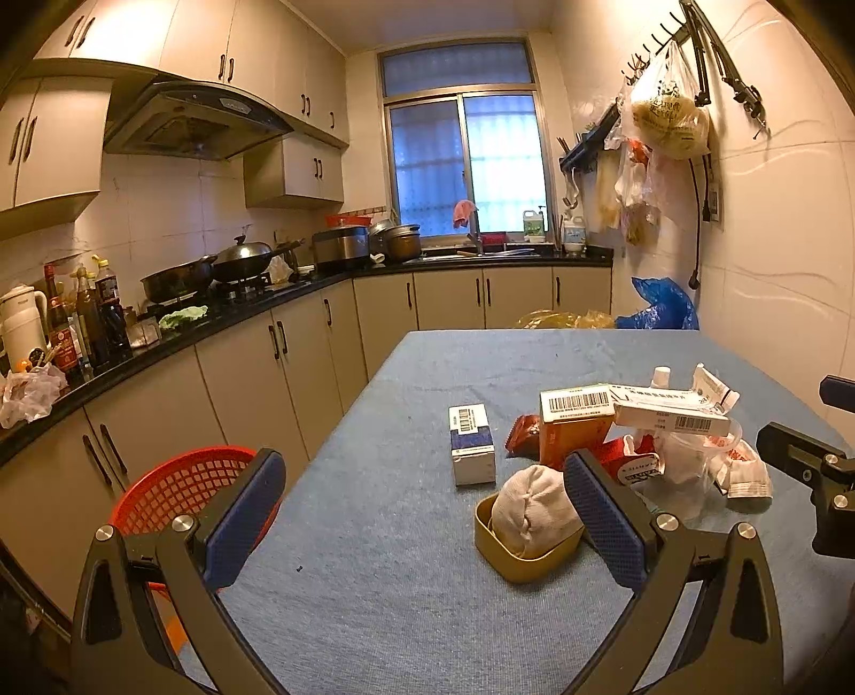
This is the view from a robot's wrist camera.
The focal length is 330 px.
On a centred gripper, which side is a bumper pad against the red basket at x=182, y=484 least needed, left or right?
right
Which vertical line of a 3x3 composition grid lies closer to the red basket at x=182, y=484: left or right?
left
